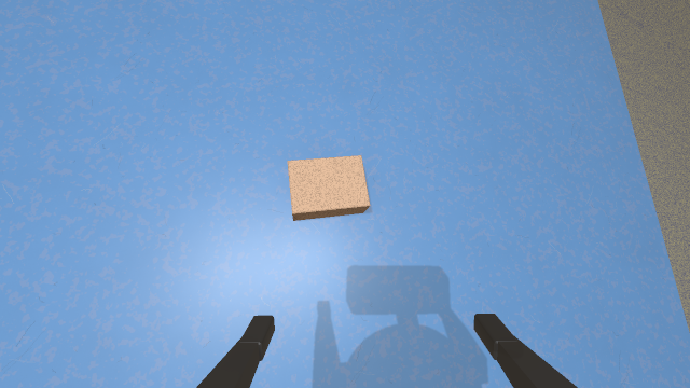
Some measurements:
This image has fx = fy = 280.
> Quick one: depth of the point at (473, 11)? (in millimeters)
354 mm
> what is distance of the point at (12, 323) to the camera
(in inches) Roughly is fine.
8 in
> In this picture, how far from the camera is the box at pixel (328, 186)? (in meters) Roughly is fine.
0.23 m
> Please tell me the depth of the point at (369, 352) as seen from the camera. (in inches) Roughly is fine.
9 in
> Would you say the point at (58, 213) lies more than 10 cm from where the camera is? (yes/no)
yes
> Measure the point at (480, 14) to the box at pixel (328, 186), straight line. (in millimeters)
319 mm
